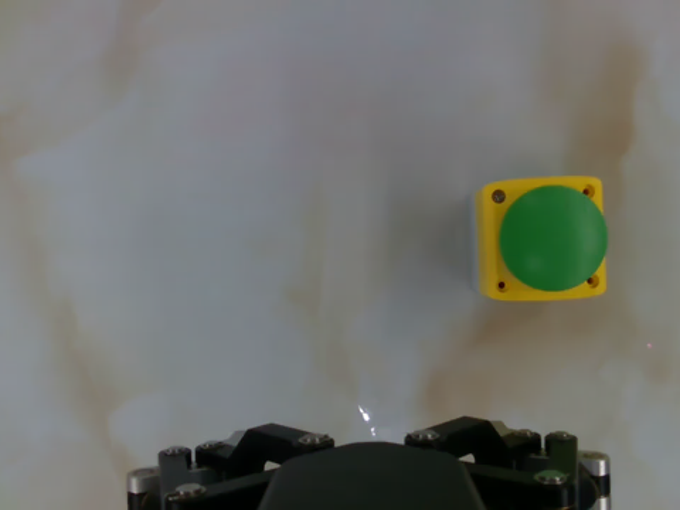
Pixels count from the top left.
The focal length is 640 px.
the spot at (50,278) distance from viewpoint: 446 millimeters
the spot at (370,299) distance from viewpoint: 439 millimeters
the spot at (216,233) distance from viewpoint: 442 millimeters
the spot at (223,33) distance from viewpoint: 442 millimeters
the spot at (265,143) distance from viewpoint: 441 millimeters
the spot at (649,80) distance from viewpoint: 432 millimeters
